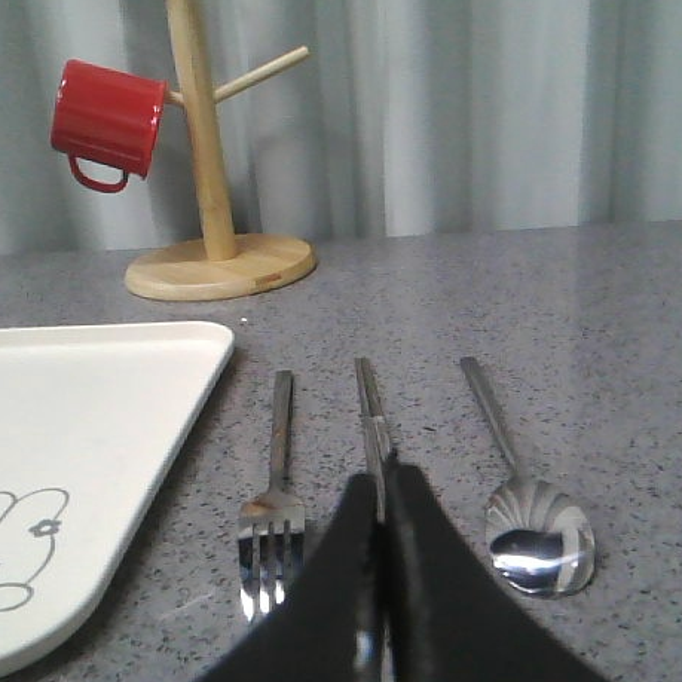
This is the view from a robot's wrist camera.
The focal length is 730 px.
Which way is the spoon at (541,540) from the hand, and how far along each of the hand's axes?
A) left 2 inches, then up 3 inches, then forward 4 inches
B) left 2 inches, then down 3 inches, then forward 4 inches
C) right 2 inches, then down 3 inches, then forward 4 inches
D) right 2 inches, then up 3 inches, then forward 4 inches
C
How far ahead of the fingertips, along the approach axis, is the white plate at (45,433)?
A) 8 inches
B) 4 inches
A
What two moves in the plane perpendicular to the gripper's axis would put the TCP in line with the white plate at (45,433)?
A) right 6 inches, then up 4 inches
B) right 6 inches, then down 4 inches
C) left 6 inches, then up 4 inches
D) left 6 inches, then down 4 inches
D
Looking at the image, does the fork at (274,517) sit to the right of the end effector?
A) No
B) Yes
A
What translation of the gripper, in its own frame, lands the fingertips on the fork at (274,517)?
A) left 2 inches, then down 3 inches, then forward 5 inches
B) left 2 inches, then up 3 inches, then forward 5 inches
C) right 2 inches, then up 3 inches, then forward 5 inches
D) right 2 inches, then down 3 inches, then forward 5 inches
A
